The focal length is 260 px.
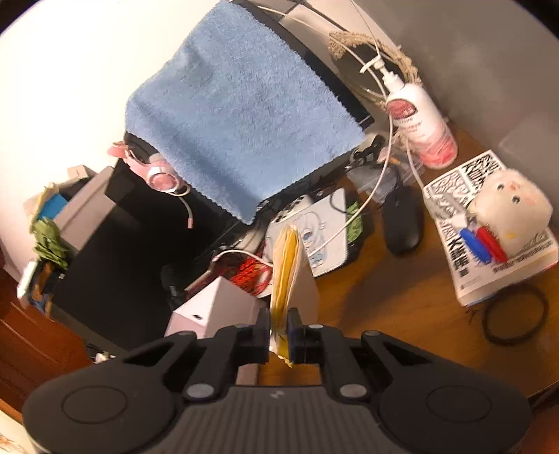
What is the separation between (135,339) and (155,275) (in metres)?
0.18

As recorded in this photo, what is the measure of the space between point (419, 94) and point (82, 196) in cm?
81.2

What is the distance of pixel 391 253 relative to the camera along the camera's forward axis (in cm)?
33.8

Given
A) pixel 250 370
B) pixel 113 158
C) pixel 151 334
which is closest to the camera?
pixel 250 370

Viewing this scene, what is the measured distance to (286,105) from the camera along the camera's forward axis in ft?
1.32

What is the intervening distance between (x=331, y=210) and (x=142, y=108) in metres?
0.41

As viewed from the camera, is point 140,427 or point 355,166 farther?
point 355,166

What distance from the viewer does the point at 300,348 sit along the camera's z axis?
9.1 centimetres

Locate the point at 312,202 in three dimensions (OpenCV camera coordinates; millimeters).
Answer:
(72, -106, 531)

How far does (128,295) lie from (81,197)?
0.32m

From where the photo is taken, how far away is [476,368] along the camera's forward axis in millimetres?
167

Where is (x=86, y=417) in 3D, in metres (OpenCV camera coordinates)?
(-0.042, 0.036, 0.037)

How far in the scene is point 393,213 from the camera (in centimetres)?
33.6

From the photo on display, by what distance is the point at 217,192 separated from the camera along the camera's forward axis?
0.49 metres

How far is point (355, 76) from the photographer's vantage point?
15.86 inches

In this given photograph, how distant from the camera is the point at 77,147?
61.7cm

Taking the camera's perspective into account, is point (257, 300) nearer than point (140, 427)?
No
